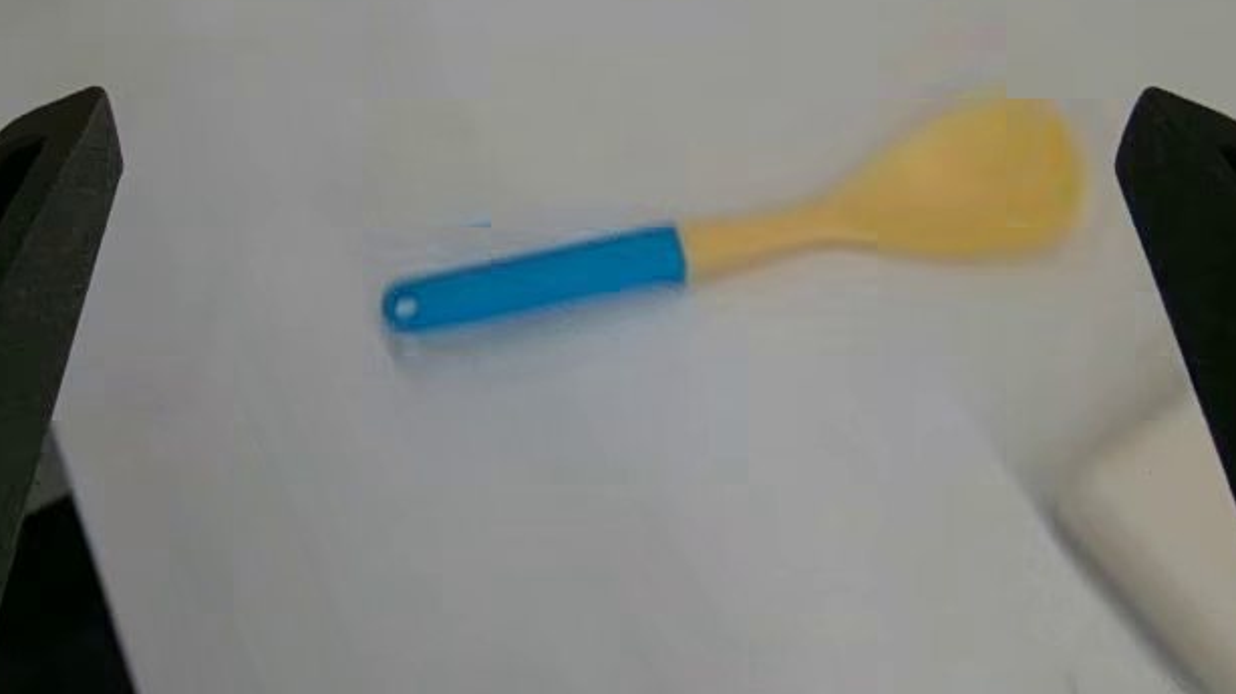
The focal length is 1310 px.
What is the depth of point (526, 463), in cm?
35.0
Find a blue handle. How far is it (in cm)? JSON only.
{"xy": [629, 262], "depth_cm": 35.2}
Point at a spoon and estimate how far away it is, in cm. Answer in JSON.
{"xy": [969, 192], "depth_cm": 36.7}
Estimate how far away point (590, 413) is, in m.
0.354
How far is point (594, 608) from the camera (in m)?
0.334
